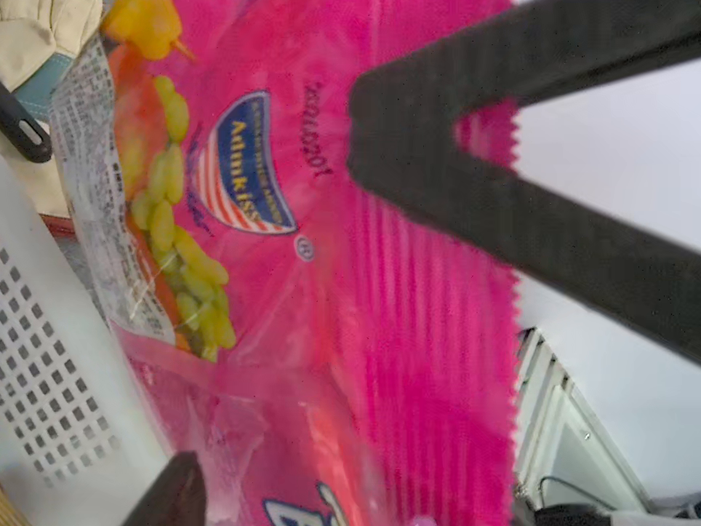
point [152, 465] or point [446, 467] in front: point [446, 467]
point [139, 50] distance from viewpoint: 122 millimetres
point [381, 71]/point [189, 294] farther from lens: point [189, 294]
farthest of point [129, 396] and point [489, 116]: point [129, 396]
